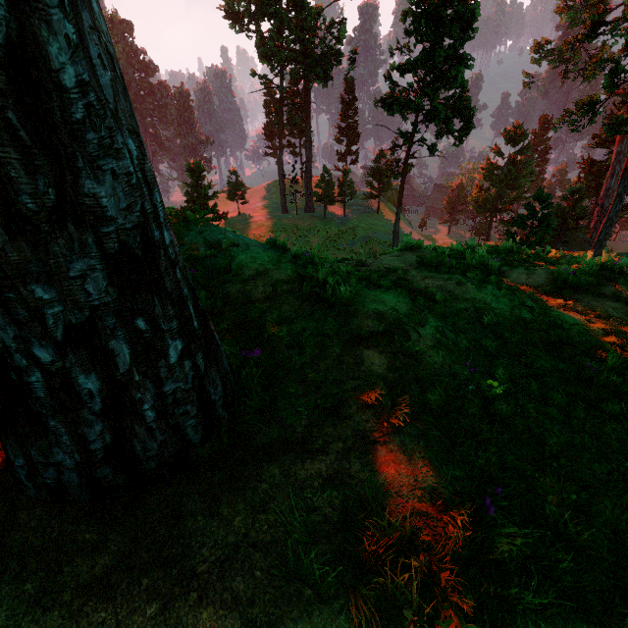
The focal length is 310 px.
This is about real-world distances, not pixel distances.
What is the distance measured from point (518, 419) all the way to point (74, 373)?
328cm

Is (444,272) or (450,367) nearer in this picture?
(450,367)

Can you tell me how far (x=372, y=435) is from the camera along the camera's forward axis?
2475mm

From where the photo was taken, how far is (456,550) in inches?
75.5

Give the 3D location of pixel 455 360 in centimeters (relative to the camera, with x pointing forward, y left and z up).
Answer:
(320, -145, -48)

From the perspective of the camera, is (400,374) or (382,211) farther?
(382,211)

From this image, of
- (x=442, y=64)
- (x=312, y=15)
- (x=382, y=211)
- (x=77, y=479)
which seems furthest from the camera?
(x=382, y=211)

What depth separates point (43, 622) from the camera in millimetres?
1625

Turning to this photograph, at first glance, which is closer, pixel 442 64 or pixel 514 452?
pixel 514 452

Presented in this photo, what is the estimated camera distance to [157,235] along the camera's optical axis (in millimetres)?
1756

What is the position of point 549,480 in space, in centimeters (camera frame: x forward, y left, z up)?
(228, -171, -121)

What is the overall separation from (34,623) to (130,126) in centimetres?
260

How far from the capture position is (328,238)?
3631 cm

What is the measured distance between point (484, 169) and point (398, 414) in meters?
51.9

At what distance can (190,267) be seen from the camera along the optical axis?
459 centimetres

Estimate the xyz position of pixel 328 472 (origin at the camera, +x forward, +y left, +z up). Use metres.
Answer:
(2.21, -0.10, -1.12)

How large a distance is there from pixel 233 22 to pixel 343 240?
82.5ft

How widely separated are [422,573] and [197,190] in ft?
119

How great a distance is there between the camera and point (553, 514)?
6.98ft

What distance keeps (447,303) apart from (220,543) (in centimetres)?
374

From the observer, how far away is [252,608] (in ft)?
5.51

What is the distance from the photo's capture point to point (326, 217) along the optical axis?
41.4m

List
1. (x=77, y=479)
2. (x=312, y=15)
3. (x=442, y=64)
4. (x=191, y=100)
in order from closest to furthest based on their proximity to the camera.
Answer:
1. (x=77, y=479)
2. (x=442, y=64)
3. (x=312, y=15)
4. (x=191, y=100)
